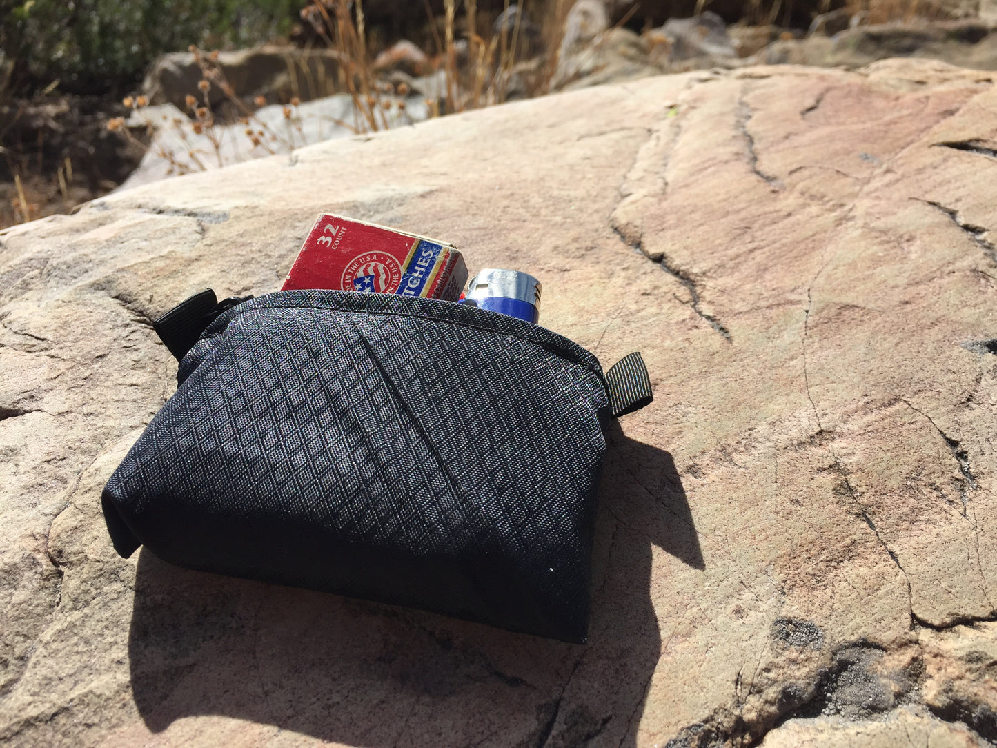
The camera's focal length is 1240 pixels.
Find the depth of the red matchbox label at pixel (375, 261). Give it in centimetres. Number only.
39.3
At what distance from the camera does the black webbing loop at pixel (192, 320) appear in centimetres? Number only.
38.1
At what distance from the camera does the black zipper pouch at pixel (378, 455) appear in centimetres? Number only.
33.1
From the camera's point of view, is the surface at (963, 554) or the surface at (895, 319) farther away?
surface at (895, 319)
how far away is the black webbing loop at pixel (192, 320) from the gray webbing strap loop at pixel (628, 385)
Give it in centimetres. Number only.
13.5
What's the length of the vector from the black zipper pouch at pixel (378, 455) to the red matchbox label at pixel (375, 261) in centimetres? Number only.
8.5
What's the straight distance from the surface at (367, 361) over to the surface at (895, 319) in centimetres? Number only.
18.2
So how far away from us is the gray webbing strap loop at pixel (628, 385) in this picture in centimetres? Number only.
36.5
